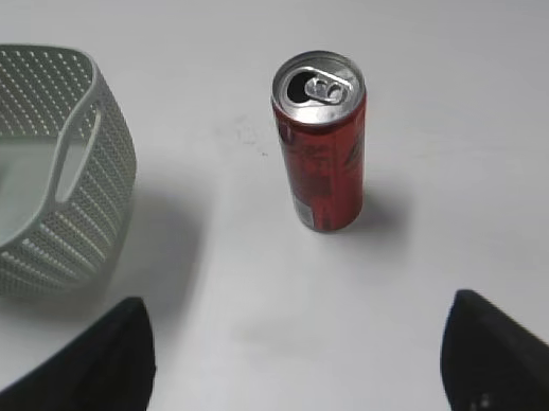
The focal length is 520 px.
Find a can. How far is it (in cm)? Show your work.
Location: (319, 86)
Opposite edges: (280, 140), (364, 140)
Size in pixels = 364 - 280 = 84 px
Physical size ~ 5.0 cm
Distance = focal length * physical size / size in pixels = 520 * 5.0 / 84 = 31.0 cm
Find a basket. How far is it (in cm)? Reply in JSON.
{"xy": [30, 135], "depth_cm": 39.8}
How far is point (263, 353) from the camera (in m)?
0.36
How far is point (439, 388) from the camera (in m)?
0.34
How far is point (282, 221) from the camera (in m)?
0.41
